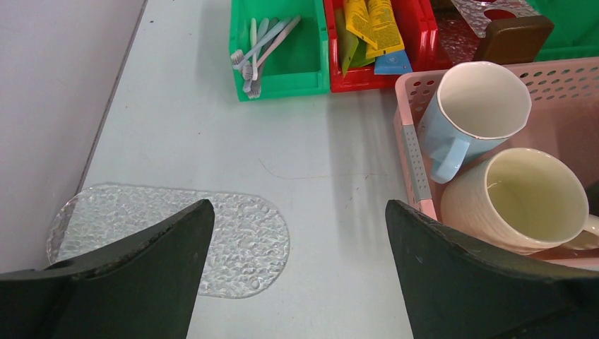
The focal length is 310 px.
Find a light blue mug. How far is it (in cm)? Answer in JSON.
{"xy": [477, 112], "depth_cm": 31.4}
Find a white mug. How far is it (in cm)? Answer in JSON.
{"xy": [514, 203], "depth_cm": 34.1}
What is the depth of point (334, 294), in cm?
32.5
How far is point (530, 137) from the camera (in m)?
0.380
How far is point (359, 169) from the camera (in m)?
0.379
